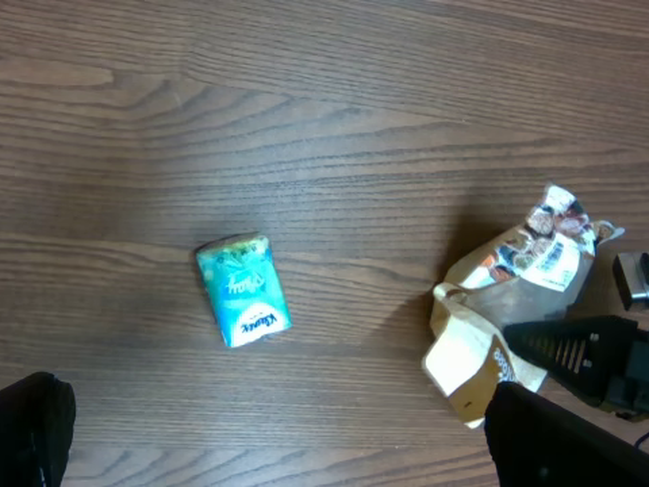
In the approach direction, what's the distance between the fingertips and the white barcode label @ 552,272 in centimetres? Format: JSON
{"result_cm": 21.1}

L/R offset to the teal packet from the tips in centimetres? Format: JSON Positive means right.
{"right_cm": -2.8}

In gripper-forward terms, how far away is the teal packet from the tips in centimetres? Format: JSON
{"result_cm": 20.1}

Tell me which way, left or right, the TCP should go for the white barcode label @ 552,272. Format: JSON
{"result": "right"}

